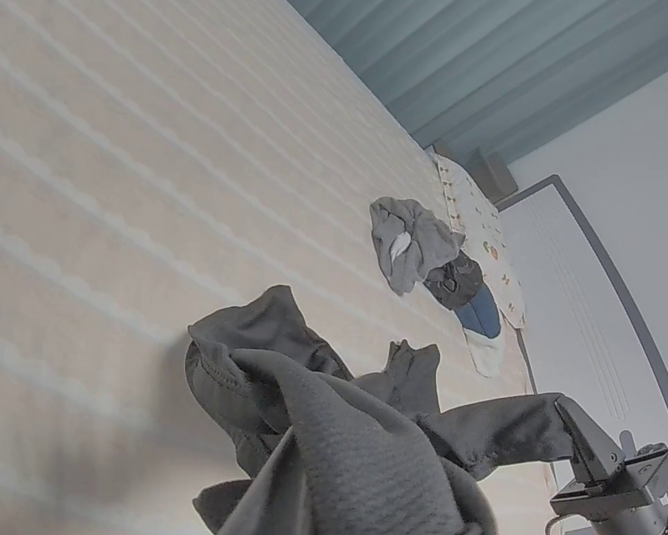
point column 90, row 268 depth estimate (cm) = 26.8
point column 366, row 184–point column 110, row 362 distance (cm) = 66.1
further back: point column 366, row 184 or point column 166, row 371 = point column 366, row 184
farther item, point column 513, row 84 vs point column 110, row 362 = point column 513, row 84
point column 611, row 36 z distance from camera (cm) = 124.5
point column 542, row 13 depth value (cm) = 122.7
